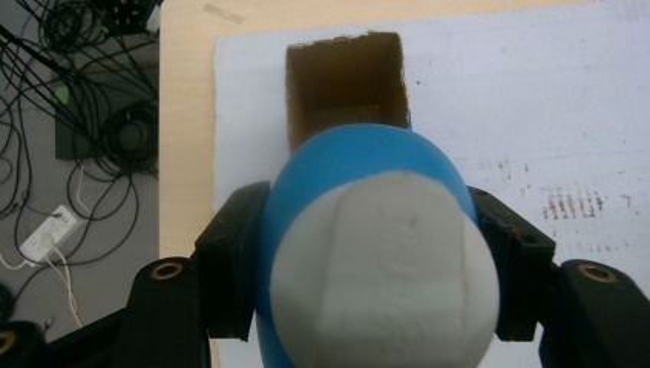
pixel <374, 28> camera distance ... 45.7 centimeters
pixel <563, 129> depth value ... 41.9 centimeters
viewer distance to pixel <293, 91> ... 30.6 centimeters
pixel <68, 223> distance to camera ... 112.3 centimeters
